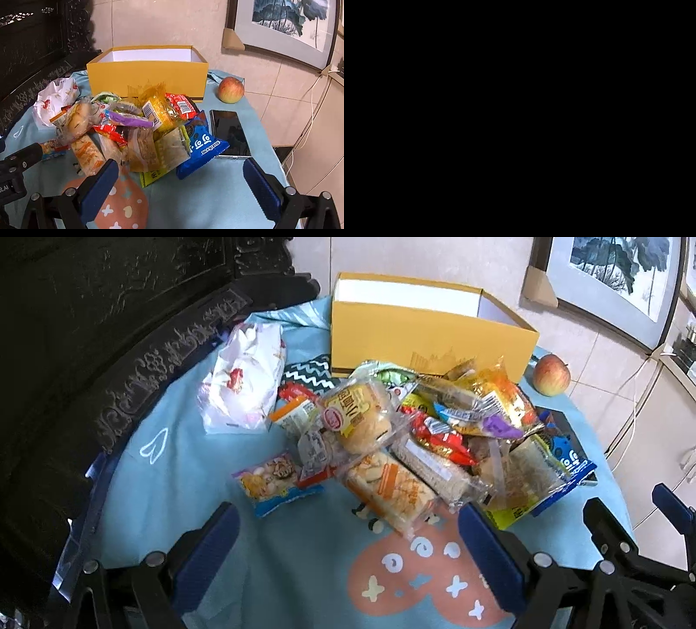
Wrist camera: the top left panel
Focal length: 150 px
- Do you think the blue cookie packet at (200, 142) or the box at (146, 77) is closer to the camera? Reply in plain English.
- It looks like the blue cookie packet is nearer.
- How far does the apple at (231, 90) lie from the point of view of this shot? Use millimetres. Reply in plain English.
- 398 millimeters from the camera.
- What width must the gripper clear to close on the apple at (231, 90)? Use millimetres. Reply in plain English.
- My estimate is 76 millimeters.
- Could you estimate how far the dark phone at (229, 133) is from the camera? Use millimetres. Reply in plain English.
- It's 317 millimeters away.
